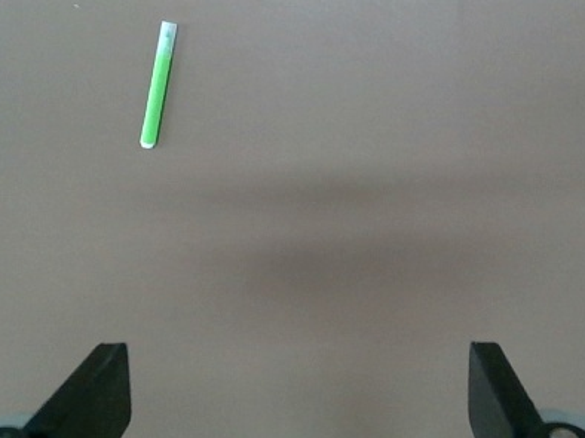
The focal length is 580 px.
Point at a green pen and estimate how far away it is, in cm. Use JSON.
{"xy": [170, 30], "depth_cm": 58.0}
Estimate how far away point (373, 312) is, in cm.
62.3
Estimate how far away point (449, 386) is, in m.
0.634
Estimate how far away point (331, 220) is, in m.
0.609
